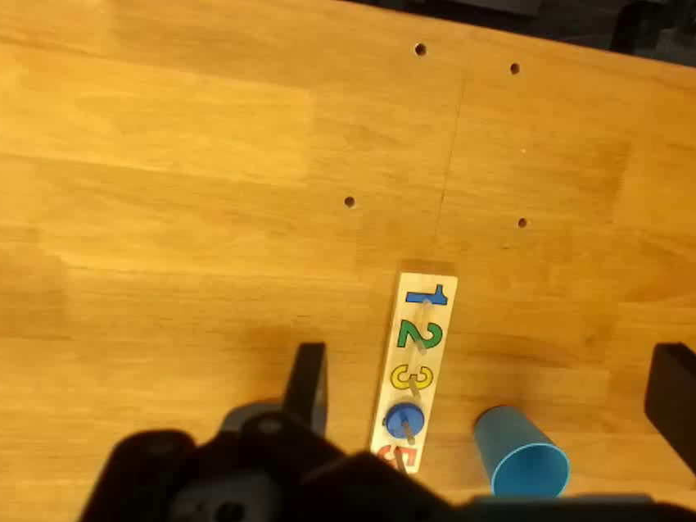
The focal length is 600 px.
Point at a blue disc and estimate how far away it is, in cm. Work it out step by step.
Position in the image: (402, 415)
Opposite edges: (382, 421), (424, 421)
Apparent span = 424 − 382 = 42 px
Physical span ≈ 4.0 cm
Depth = focal length × physical span / apparent span = 600 × 4.0 / 42 = 57.1 cm
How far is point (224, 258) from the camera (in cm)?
51.3
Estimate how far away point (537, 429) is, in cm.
58.8
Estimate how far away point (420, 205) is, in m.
0.524
